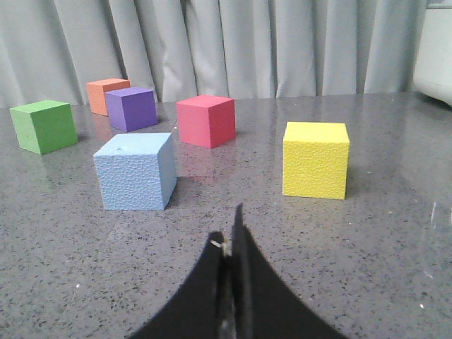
Prompt: Determine whether the yellow cube is positioned to the right of the gripper in the frame.
Response: yes

Prompt: How far forward of the tool tip is the yellow cube, along the tool axis, in mm? A rough figure will do. Use a full sentence.
Response: Along the gripper's pointing direction, the yellow cube lies ahead of the fingertips by 212mm.

